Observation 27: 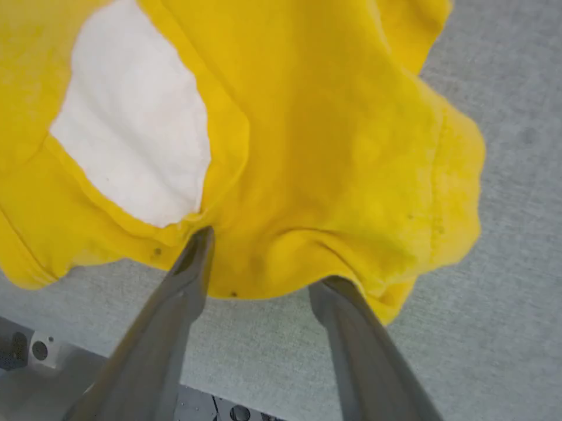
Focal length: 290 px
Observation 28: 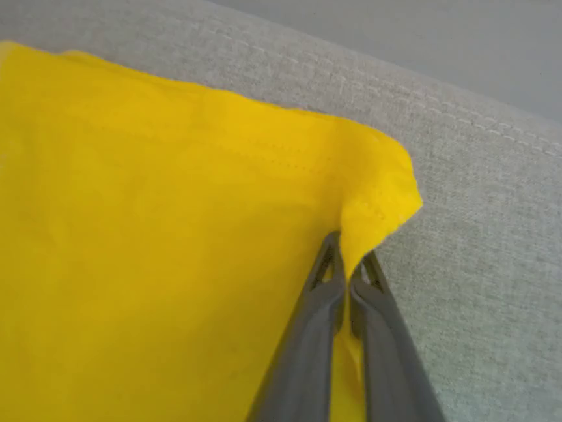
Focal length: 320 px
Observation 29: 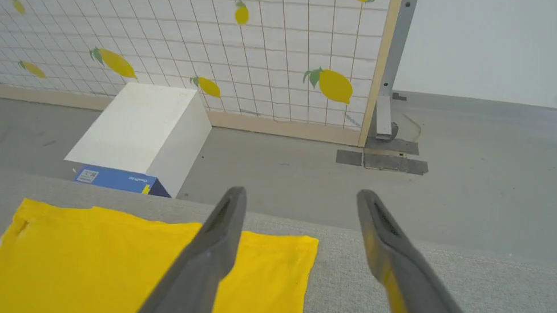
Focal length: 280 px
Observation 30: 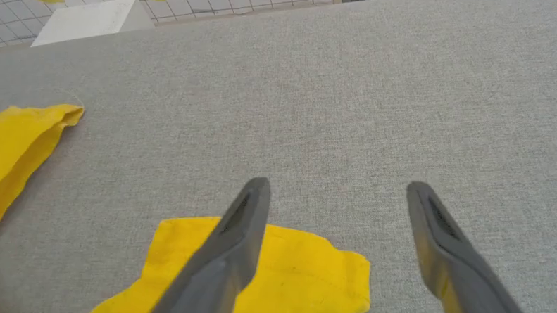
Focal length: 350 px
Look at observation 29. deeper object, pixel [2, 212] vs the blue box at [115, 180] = The blue box at [115, 180]
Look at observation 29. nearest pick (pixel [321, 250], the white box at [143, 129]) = Pixel [321, 250]
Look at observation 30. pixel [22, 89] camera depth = 0.33 metres
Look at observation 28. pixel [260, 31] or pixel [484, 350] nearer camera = Pixel [484, 350]
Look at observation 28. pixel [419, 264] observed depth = 0.12 metres
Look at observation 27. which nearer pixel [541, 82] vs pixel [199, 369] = Pixel [541, 82]
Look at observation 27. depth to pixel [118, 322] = 0.12 metres
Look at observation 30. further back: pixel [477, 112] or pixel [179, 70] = Pixel [179, 70]
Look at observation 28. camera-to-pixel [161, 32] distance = 0.15 metres
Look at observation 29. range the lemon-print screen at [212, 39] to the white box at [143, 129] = 0.27 metres
